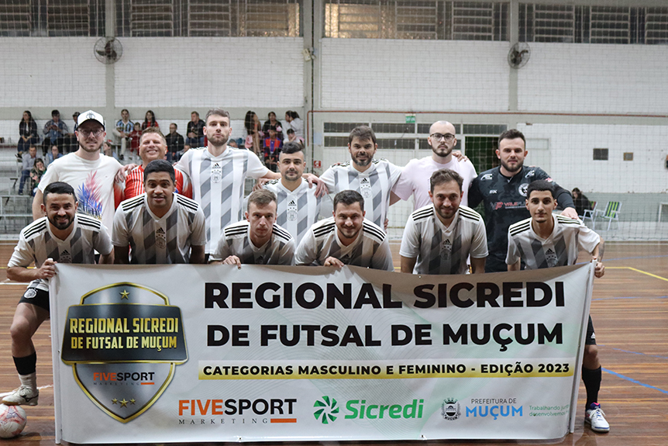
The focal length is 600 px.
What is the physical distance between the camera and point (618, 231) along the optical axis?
1812 cm

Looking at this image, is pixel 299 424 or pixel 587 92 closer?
pixel 299 424

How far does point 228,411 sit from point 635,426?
8.43 ft

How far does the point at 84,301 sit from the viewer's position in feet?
11.3

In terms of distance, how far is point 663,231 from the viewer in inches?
714

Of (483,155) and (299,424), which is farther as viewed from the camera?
(483,155)

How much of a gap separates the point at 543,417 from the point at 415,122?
49.1 feet

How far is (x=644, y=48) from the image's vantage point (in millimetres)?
18592

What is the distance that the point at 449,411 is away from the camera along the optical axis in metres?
3.55

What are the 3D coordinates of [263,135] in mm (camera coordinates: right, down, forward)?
(-1975, -2465, 16767)

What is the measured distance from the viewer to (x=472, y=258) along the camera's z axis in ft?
13.3

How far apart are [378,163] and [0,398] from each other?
344cm

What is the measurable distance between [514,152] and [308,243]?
5.95 ft

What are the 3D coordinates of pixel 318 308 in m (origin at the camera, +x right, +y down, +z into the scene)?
(-0.09, 0.51, 3.54)

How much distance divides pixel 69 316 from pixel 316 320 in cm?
143

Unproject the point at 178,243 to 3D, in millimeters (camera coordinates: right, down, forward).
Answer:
(-1009, 136, 3862)

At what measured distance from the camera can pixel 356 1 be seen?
1762 cm

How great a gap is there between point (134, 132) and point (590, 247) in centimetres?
1501

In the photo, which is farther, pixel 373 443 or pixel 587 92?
pixel 587 92

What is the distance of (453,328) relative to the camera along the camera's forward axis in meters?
3.57

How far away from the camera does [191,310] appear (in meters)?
3.50
